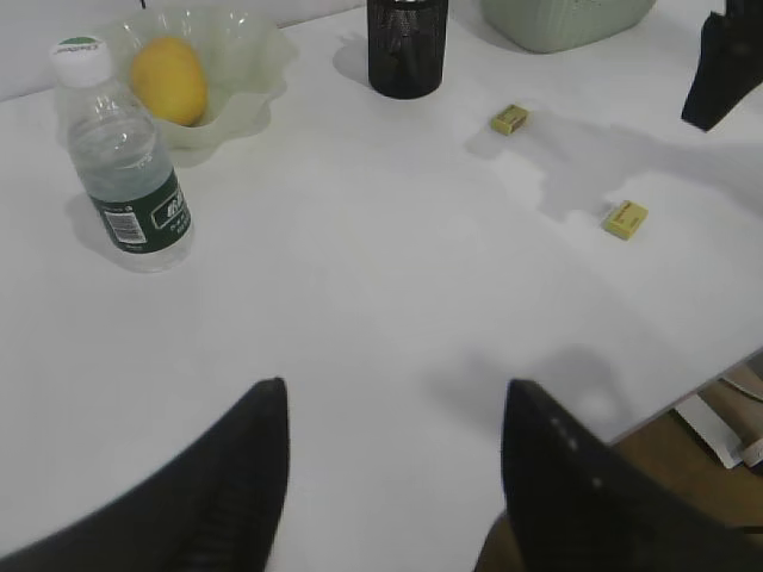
<question>State whether the gripper appears to the left or right of the small yellow eraser at [628, 215] in the photo.</question>
<answer>left</answer>
<question>Which lateral direction in the image, right or left, should the bottle at [117, 151] be shifted to align with the gripper?</question>
<answer>right</answer>
